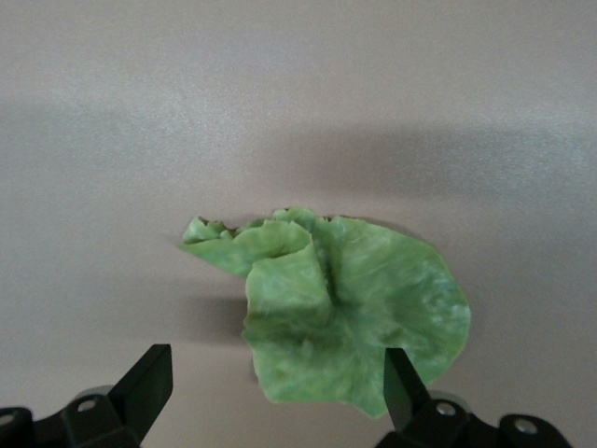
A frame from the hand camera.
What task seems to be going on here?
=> Probably picking up a lettuce leaf
So how far away from us is pixel (207, 185) in this picture? Reply in plain English.
=> From where the picture was taken, pixel (207, 185) is about 176 millimeters away.
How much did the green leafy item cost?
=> I can't tell its price from the photo.
Pixel (17, 369) or pixel (211, 127): which one is nearer the camera? Reply in plain English.
=> Comparing pixel (17, 369) with pixel (211, 127), the nearer to the camera is pixel (211, 127).
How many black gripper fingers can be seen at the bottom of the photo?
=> Two fingers
I'd like the distance from the camera to pixel (380, 97). Reply in plain English.
=> Pixel (380, 97) has a depth from the camera of 164 millimeters.
does the camera sit more than 300 millimeters from the lettuce located at (345, 317)
=> Nope
